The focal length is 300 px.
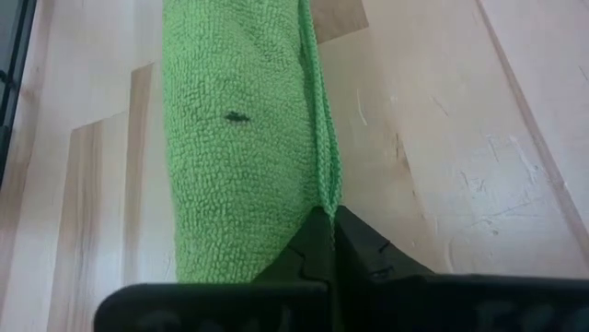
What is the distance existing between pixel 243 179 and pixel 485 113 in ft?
0.300

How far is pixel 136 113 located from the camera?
0.508ft

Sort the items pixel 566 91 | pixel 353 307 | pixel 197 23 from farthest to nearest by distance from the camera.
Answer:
1. pixel 197 23
2. pixel 566 91
3. pixel 353 307

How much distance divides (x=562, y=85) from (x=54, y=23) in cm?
27.8

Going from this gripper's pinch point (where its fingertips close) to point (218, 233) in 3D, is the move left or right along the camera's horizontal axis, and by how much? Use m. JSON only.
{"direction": "left", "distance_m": 0.037}

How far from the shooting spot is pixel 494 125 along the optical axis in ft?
0.348

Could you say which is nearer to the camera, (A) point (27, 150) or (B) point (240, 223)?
(B) point (240, 223)

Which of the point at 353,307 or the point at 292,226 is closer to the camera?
the point at 353,307

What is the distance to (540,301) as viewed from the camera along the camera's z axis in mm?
36

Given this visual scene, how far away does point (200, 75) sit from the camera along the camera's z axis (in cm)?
12.0

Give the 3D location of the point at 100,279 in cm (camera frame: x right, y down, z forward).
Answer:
(-8.7, 5.1, 13.4)

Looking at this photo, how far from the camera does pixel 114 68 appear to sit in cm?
16.8

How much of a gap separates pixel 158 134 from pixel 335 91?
88 millimetres

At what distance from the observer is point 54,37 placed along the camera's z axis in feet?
0.635

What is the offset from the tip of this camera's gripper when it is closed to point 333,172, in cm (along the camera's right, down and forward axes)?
(0.5, -1.6, 0.7)

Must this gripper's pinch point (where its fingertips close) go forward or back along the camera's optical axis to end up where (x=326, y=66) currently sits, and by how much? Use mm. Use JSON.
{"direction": "forward", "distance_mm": 24}

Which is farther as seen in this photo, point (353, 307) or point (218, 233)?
point (218, 233)

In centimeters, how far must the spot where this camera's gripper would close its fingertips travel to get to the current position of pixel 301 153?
2.7

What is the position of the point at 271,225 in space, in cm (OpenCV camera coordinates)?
(-0.8, 2.1, 11.0)

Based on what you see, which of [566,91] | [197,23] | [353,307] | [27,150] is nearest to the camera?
[353,307]

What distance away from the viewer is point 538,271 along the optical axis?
92 millimetres

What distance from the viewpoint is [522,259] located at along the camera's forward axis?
93 mm

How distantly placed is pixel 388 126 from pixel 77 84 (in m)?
0.176

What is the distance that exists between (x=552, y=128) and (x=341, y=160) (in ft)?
0.236

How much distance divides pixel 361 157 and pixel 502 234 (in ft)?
0.173

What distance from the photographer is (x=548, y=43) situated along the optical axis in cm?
10.8

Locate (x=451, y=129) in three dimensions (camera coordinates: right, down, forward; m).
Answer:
(0.058, -0.014, 0.110)
